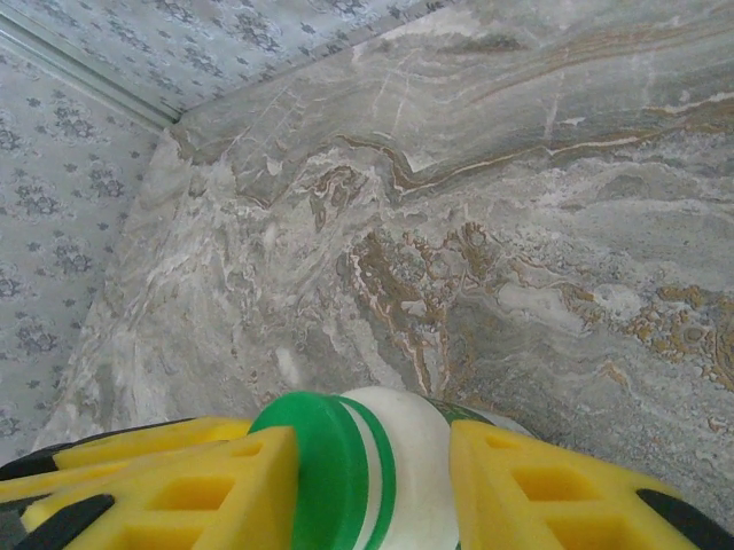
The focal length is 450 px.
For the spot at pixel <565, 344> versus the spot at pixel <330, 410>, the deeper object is the spot at pixel <565, 344>.
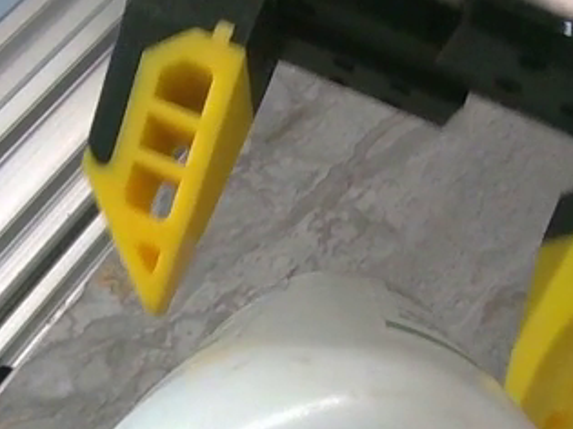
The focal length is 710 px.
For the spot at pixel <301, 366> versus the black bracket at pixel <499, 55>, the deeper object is the black bracket at pixel <499, 55>.
